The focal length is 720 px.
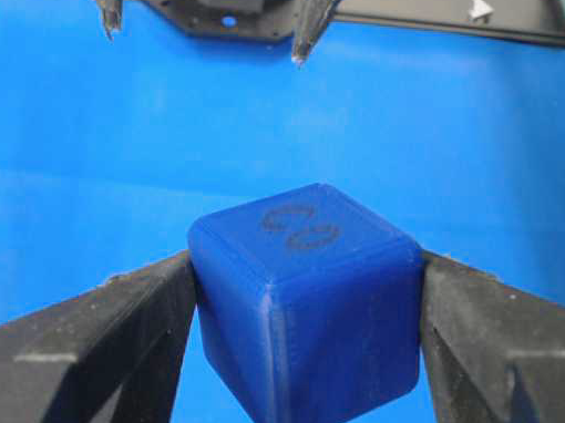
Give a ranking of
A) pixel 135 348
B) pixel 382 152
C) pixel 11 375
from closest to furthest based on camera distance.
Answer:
1. pixel 11 375
2. pixel 135 348
3. pixel 382 152

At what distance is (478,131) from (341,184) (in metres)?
0.151

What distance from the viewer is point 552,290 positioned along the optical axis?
555 mm

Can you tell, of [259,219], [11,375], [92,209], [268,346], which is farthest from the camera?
[92,209]

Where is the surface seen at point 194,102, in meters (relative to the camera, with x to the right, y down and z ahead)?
(-0.076, -0.094, 0.631)

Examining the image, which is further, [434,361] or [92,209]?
[92,209]

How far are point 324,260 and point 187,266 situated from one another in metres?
0.029

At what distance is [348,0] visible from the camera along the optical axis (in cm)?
75.0

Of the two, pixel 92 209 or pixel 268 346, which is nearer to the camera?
pixel 268 346

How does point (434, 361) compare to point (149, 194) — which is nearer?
point (434, 361)

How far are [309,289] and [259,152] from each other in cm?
47.3

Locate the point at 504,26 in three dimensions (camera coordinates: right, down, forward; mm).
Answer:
(235, -196, 762)

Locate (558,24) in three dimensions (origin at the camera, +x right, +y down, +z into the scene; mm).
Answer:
(299, -202, 778)

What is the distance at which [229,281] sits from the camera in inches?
5.79

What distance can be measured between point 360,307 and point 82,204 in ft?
1.426

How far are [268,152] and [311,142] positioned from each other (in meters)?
0.040

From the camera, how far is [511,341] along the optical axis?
0.310ft

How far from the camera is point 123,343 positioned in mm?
111

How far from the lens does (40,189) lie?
548mm

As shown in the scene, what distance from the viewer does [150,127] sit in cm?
60.5

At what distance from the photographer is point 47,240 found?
0.522 meters

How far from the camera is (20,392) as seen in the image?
8.1cm
